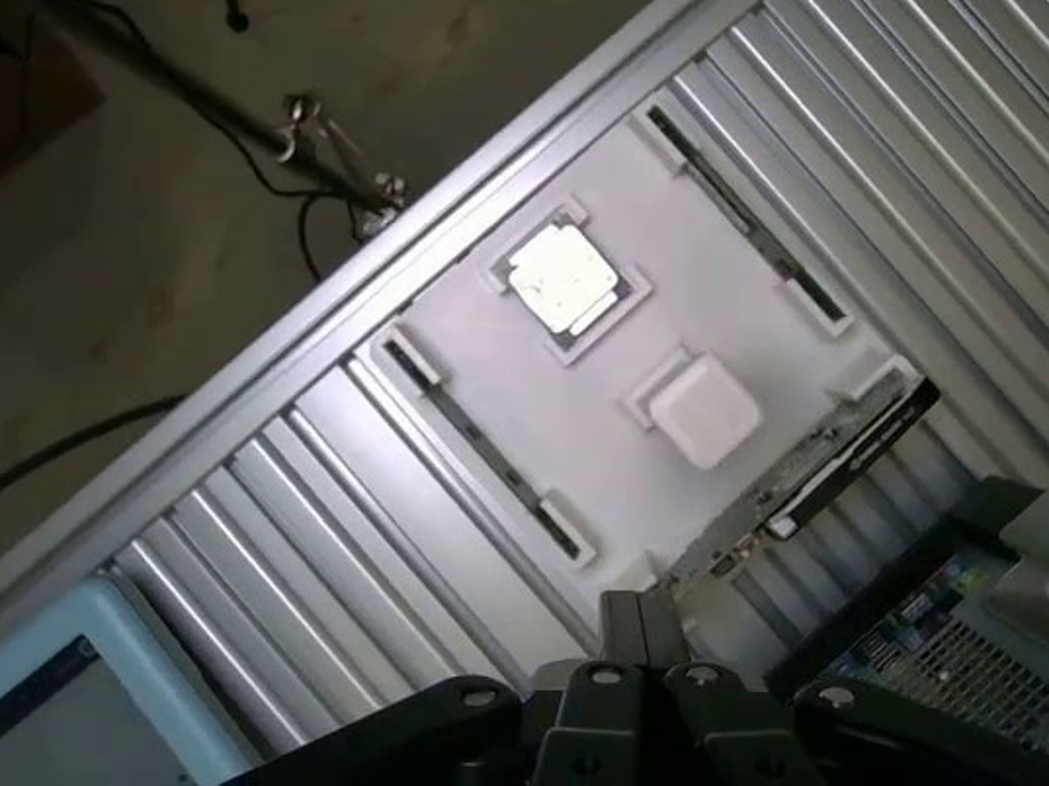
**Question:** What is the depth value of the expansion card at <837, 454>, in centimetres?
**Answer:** 30.8 centimetres.

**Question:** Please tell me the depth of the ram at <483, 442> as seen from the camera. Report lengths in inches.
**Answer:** Roughly 14.7 inches.

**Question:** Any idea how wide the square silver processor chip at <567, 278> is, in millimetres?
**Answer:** Roughly 53 millimetres.

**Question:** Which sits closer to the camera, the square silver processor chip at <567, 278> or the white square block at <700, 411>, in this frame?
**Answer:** Looks like the white square block.

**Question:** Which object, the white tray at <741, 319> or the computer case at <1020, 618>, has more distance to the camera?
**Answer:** Farther: the white tray

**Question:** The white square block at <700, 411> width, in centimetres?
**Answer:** Around 2.7 centimetres, I'd say.

